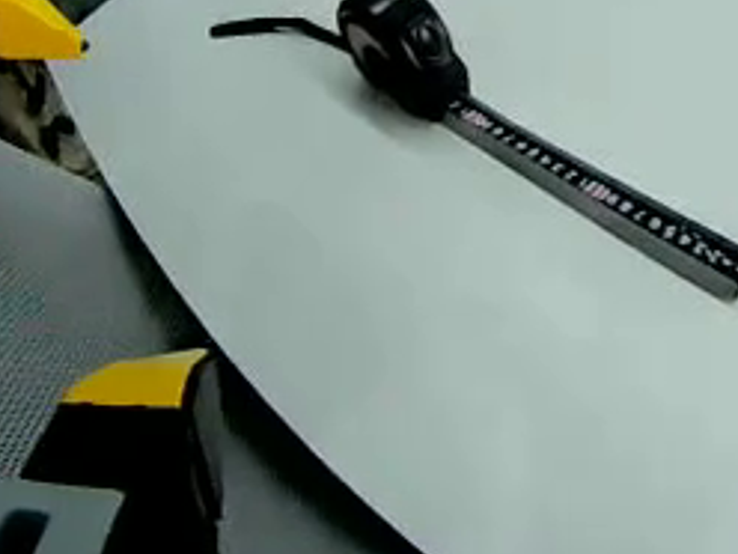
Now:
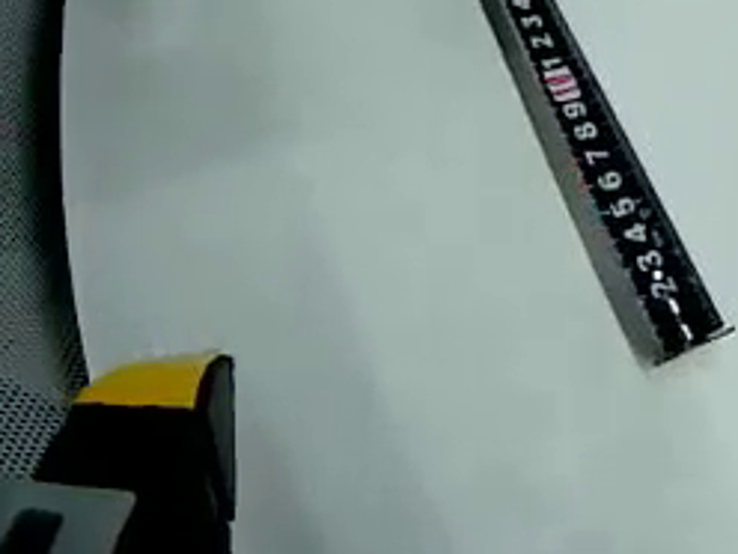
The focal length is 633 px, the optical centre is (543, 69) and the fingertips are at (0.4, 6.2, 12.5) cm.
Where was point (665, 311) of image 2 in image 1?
[724, 266]
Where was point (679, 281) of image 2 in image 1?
[721, 248]
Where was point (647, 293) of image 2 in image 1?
[710, 263]
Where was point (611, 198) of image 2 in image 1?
[662, 230]
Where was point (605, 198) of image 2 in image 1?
[660, 232]
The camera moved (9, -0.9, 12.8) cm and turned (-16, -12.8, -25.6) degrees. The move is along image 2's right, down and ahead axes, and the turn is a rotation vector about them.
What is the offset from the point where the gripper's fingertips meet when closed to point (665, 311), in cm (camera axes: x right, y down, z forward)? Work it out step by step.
Match in image 1: (724, 266)
Lens distortion: large, but it mostly cancels out here
Without the rotation = (724, 266) rotated by (16, 12.8, 25.6) degrees = (799, 186)
Shift in x = 799 - 665 = 134 px
Pixels from centre = 799 - 543 = 256 px
Depth = (focal length × move right - pixels from centre × move ahead) / shift = (633 × 9 - 256 × 12.8) / 134 = (5697 - 3276.8) / 134 = 2420.2 / 134 = 18.1 cm
Right of the camera ≈ 3.7 cm
Down from the camera ≈ 7.4 cm
Offset = (right, down, depth) - fingertips = (3.7, 7.4, 18.1) - (0.4, 6.2, 12.5) = (3.3, 1.2, 5.6) cm
Would the fingertips close on that exact spot? no
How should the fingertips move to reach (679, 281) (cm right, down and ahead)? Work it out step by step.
Match in image 1: (721, 248)
Lens distortion: small
Without the rotation = (721, 248) rotated by (16, 12.8, 25.6) degrees = (806, 170)
Shift in x = 806 - 679 = 127 px
Pixels from centre = 806 - 543 = 263 px
Depth = (focal length × move right - pixels from centre × move ahead) / shift = (633 × 9 - 263 × 12.8) / 127 = (5697 - 3366.4) / 127 = 2330.6 / 127 = 18.4 cm
Right of the camera ≈ 4.2 cm
Down from the camera ≈ 6.5 cm
Offset = (right, down, depth) - fingertips = (4.2, 6.5, 18.4) - (0.4, 6.2, 12.5) = (3.8, 0.3, 5.9) cm
Would the fingertips close on that exact spot? no
